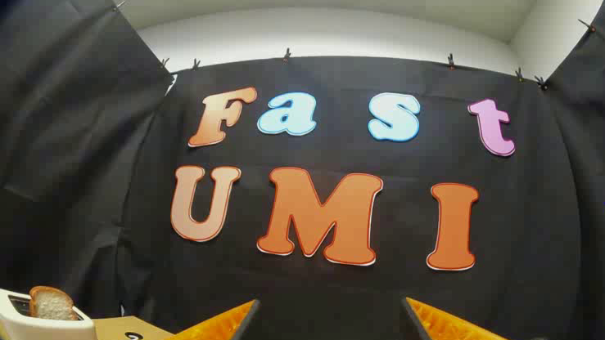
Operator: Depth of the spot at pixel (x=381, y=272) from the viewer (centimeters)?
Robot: roughly 69.8 centimeters
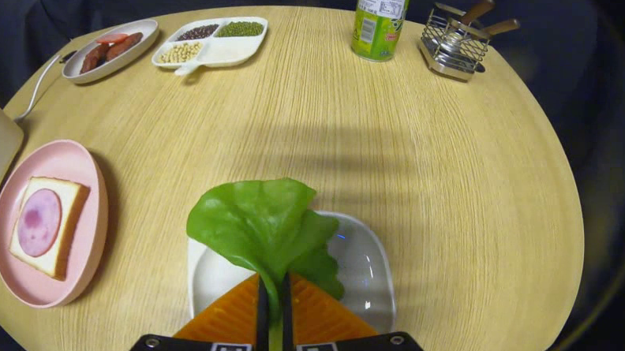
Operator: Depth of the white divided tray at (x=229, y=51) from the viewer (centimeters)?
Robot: roughly 28.9 centimeters
